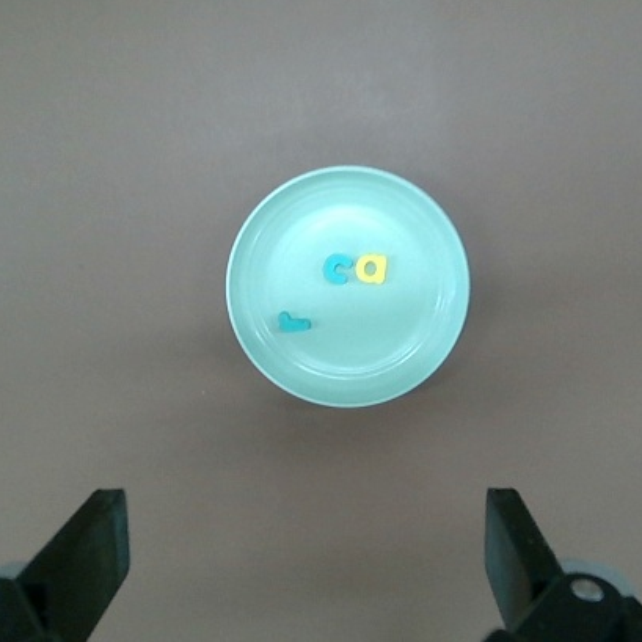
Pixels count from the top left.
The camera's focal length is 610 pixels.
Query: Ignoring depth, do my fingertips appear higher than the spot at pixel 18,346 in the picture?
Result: no
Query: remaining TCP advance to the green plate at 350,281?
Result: 35.3 cm
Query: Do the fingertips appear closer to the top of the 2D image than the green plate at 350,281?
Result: no
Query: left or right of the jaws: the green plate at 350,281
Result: right
